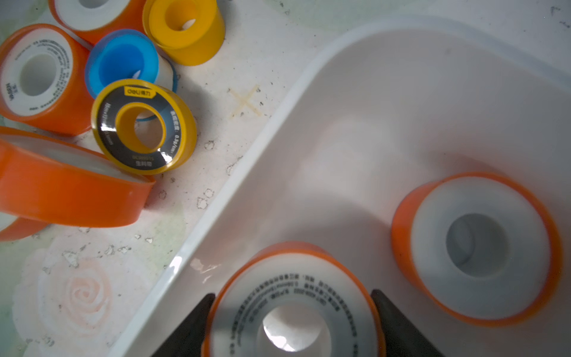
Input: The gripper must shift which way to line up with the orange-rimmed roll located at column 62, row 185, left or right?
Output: left
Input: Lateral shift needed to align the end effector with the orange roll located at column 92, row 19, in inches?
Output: left 5.7 in
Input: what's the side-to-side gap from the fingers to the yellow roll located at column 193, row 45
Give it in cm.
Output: left 7.1 cm
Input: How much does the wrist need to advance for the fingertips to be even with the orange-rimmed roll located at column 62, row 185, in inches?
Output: about 0.7 in
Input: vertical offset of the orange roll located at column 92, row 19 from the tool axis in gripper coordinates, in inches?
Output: up 4.9 in
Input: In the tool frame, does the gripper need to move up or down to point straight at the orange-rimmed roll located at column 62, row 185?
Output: up
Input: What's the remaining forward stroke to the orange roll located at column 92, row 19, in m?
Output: about 0.119 m
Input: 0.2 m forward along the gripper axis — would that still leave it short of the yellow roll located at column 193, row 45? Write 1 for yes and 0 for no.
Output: 0
